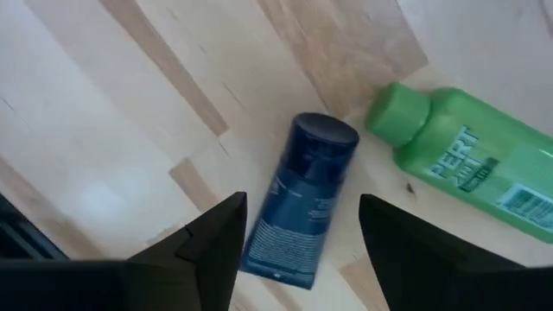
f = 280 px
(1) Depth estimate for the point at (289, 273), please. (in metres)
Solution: Roughly 0.139 metres.
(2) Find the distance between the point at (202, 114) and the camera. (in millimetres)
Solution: That's 133 millimetres.
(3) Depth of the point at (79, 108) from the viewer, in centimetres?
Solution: About 13.9 centimetres from the camera.
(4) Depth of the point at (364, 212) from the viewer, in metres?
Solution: I'd estimate 0.099 metres.
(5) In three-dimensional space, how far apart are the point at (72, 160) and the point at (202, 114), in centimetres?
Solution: About 7.9 centimetres.
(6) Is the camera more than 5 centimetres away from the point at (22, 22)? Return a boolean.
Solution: true
